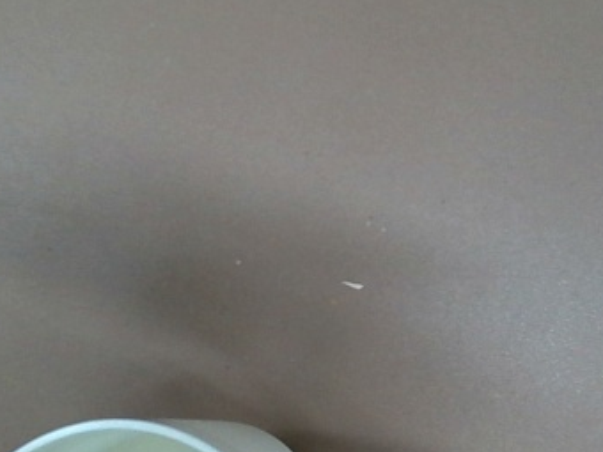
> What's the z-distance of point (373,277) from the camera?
22.6 centimetres
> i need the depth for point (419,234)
22.6 centimetres
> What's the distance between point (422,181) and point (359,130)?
2.7 centimetres
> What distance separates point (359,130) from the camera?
23.2 centimetres
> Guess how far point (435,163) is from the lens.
22.8 centimetres
